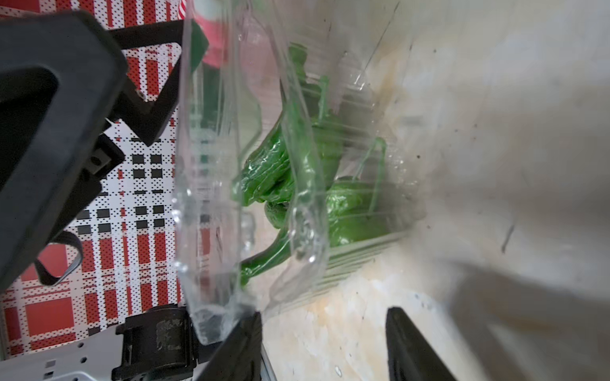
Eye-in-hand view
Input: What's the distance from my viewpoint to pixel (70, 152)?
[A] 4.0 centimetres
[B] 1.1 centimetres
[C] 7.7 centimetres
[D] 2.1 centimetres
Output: C
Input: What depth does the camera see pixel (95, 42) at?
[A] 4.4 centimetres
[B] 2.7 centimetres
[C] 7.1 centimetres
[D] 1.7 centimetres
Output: C
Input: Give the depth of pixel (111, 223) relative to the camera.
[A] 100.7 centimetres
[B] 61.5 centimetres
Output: B
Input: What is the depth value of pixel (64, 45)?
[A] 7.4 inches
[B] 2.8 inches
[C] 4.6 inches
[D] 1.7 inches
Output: B
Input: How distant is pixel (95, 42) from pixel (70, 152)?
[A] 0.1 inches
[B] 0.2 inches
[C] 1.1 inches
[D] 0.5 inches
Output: C
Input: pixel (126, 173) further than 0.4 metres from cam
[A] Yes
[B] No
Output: A
